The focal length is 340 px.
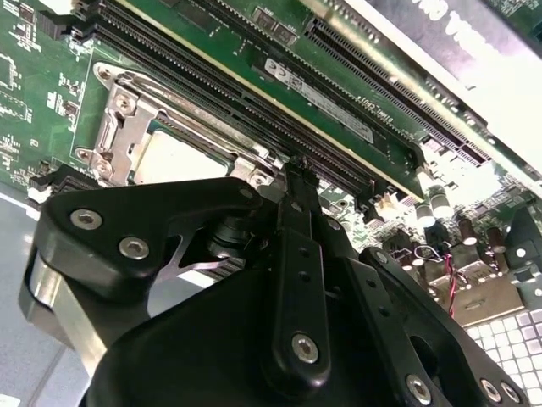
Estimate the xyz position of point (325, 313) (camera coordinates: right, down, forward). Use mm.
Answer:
(12, 25, 74)

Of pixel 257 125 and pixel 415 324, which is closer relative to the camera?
pixel 415 324

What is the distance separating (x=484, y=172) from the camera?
0.148 meters

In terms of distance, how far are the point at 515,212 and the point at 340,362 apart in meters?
0.140

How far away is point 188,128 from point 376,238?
0.387 ft

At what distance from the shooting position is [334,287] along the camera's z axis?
0.317 feet

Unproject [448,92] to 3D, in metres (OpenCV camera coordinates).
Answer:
(0.031, -0.019, 0.058)

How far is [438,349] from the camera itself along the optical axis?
0.294 ft

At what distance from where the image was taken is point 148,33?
12.1cm

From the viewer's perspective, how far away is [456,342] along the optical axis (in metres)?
0.086

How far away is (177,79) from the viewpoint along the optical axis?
0.437ft

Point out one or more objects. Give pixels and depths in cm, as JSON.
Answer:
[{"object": "cpu cover", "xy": [114, 136], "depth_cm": 15.8}]

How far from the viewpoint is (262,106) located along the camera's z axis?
0.136m

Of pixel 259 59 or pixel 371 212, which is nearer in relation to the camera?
pixel 259 59

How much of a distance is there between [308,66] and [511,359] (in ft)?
0.514

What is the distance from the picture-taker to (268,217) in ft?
0.380

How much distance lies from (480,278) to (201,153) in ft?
0.520

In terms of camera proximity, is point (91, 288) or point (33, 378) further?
point (33, 378)
